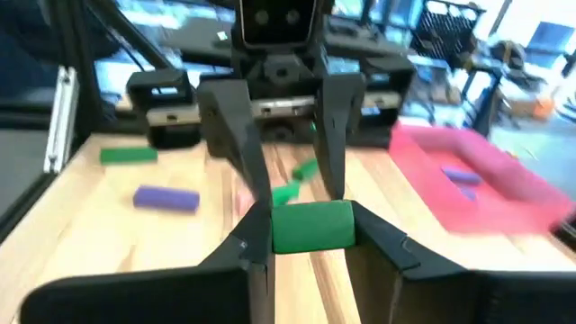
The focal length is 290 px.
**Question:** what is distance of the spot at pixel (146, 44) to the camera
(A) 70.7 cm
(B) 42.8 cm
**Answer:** B

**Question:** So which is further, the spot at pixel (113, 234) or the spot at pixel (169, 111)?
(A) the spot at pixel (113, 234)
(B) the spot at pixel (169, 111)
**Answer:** A

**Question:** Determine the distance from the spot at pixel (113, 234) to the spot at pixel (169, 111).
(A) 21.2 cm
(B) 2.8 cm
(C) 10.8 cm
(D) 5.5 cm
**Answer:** A

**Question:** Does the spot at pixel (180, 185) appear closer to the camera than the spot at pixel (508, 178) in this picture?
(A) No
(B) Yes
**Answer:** B

